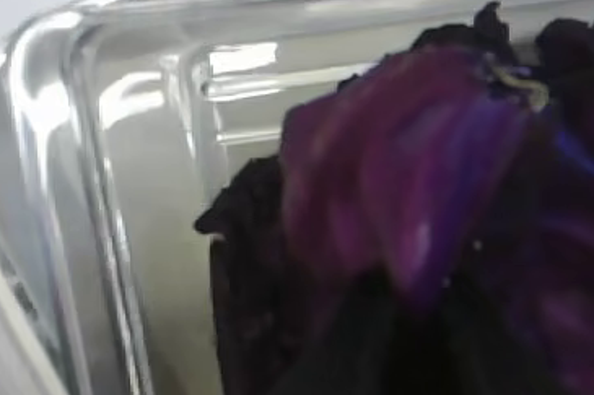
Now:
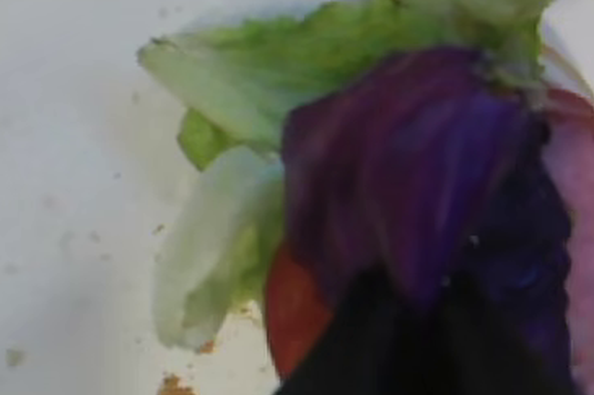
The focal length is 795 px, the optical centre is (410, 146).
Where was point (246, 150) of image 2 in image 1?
out of view
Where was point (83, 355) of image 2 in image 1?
out of view
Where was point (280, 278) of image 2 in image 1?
moved
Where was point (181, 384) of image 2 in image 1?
out of view
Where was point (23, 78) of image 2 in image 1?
out of view
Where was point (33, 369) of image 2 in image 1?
out of view
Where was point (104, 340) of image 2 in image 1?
out of view
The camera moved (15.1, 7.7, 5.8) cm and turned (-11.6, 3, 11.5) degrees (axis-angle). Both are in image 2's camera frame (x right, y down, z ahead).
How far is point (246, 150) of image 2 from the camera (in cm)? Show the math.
Match in image 1: out of view, so can't triangulate
Depth: about 14.8 cm
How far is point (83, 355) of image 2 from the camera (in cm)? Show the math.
Match in image 1: out of view, so can't triangulate
Depth: about 18.9 cm
